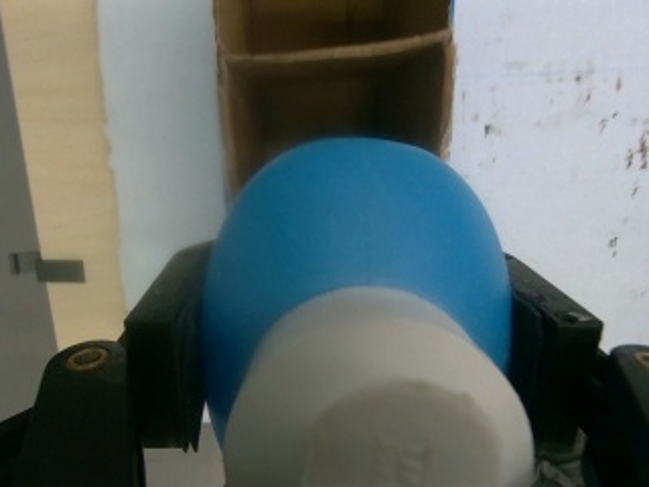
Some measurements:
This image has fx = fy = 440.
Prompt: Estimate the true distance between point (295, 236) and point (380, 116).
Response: 29 cm

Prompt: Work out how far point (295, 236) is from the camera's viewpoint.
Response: 7 cm

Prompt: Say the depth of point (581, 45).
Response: 35 cm

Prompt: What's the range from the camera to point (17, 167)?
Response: 94 cm

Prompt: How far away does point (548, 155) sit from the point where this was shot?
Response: 36 cm

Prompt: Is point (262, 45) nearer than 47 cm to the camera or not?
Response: yes

